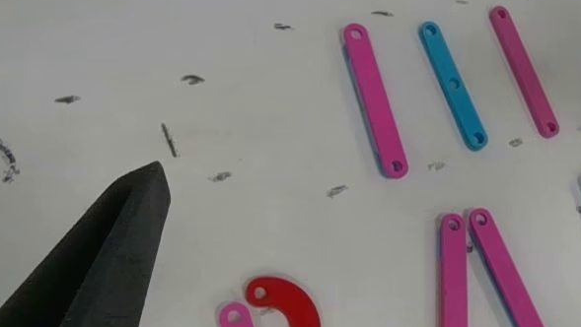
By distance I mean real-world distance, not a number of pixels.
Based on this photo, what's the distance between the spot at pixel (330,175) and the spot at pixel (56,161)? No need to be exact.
0.19 metres
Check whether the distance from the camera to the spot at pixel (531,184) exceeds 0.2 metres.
yes
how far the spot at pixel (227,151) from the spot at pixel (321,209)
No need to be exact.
0.08 metres
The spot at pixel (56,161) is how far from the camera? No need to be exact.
0.43 metres
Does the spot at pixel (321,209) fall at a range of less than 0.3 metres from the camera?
no
